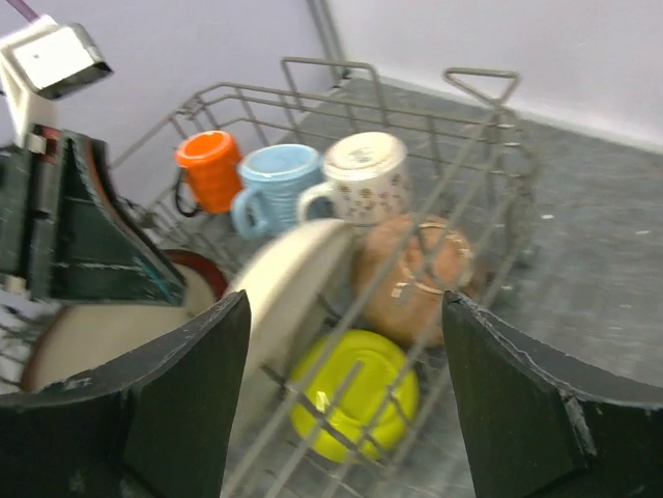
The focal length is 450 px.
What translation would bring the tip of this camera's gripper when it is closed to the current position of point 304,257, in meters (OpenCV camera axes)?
(-0.025, -0.010, 0.198)

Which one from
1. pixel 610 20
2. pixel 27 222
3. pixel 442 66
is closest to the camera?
pixel 27 222

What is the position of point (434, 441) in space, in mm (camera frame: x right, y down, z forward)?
(96, 178, 408)

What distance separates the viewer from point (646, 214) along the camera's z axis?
478 mm

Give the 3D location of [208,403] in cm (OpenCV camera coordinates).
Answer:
(-2.9, 3.6, 10.6)

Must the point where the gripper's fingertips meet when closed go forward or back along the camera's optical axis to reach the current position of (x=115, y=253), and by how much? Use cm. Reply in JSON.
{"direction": "forward", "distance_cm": 13.1}

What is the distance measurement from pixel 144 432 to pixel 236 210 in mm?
445

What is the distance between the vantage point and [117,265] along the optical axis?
0.922ft

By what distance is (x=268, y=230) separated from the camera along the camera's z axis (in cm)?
55.2

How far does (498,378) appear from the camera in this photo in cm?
9.1

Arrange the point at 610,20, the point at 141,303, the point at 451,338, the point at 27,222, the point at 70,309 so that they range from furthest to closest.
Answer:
1. the point at 610,20
2. the point at 70,309
3. the point at 141,303
4. the point at 27,222
5. the point at 451,338

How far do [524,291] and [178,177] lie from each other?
0.447 metres

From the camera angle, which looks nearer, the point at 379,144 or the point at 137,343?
the point at 137,343

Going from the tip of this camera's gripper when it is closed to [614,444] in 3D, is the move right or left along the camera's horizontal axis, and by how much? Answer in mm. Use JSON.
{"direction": "right", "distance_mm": 29}

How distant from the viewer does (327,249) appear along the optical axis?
369 mm

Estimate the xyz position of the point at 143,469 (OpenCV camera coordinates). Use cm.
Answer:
(-3.1, 3.6, 7.4)

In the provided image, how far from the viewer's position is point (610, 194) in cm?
50.8

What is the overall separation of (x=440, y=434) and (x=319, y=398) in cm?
14.0

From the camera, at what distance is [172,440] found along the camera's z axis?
85 millimetres

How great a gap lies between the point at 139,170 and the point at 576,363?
74.8 cm

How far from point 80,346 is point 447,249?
1.022 ft

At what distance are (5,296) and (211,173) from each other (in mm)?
367

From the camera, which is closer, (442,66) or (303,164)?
(303,164)

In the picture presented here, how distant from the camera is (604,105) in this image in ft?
1.847

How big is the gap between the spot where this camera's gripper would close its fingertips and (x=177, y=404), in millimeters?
72

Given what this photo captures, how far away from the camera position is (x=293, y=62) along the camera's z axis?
836 mm

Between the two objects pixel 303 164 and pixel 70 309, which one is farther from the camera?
pixel 303 164
